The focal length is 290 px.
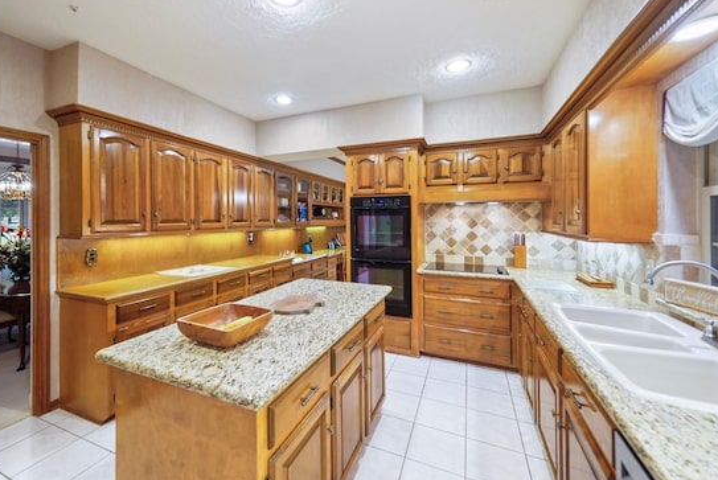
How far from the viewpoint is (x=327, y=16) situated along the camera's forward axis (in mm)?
1813

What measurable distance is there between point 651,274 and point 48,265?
12.0 feet

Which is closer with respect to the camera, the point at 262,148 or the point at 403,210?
the point at 403,210

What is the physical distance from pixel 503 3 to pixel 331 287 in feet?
7.04

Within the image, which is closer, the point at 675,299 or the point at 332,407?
the point at 332,407

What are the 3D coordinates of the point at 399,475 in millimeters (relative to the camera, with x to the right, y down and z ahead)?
(217, 1317, 1752)

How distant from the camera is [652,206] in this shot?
5.80ft

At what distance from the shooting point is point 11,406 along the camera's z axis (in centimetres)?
217

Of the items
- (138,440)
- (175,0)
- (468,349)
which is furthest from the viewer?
(468,349)

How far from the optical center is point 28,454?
178cm

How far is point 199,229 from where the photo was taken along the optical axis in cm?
298

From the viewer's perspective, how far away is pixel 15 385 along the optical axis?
2.43 metres

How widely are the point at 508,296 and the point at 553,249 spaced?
2.74 feet

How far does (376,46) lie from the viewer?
7.13 feet

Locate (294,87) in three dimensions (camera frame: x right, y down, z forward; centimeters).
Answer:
(-65, -151, 279)

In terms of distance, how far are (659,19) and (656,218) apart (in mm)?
1039

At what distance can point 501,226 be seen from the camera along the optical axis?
3.34 m

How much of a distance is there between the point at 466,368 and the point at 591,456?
197 centimetres

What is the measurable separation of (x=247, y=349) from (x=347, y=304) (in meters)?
0.73

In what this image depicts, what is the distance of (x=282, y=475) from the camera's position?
1017 mm

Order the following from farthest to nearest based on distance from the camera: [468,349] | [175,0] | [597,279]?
[468,349] > [597,279] > [175,0]

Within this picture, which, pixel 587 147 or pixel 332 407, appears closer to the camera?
pixel 332 407

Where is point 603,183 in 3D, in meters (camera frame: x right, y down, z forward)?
(1.47, -0.35, 1.88)
